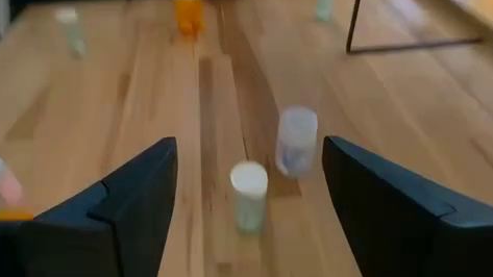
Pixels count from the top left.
Query: How far apart sideways are the gripper tips and the small bottle seen at column 65, row 14, and in what direction in inches?
Result: left 9 inches
Query: Can you tell me the distance from the gripper's fingers to the white cap seen at column 248, row 173 in inches?
Result: 5 inches
Query: How much does the wrist need to advance for the fingertips to be even with the small bottle seen at column 65, row 14 in inches?
Result: 14 inches
